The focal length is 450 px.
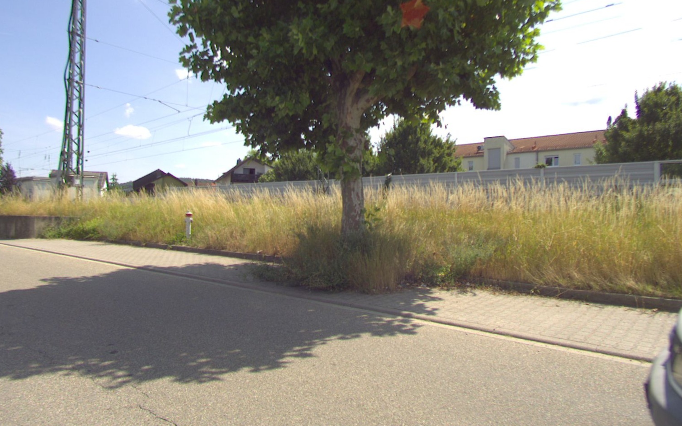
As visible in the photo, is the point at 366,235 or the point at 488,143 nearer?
the point at 366,235

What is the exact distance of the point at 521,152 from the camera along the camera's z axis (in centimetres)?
4774

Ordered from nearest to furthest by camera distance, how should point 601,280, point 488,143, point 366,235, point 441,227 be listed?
point 601,280, point 366,235, point 441,227, point 488,143

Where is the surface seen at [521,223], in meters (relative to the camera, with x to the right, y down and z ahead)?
(3.95, 0.22, 10.27)

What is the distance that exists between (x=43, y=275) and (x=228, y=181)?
210ft

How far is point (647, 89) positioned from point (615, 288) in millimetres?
26229

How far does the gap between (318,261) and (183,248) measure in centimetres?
723

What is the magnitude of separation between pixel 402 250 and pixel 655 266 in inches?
148

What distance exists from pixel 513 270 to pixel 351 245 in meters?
2.76

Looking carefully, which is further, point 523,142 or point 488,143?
point 523,142

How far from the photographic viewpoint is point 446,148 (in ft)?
112

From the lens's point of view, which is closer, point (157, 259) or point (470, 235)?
point (470, 235)

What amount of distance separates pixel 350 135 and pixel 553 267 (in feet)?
13.3

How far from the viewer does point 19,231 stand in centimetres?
1692

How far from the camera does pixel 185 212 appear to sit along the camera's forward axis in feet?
54.3

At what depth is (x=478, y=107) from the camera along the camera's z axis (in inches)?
345

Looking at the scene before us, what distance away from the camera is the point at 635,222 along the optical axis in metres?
8.01

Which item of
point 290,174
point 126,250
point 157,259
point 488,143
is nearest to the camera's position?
point 157,259

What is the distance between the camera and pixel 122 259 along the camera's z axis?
1226cm

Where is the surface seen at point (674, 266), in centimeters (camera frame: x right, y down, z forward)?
(484, 76, 700)

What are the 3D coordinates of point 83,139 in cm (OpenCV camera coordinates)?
(-1224, -341, 2056)

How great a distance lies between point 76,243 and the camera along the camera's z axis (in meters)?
16.9

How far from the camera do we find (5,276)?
9.38 metres
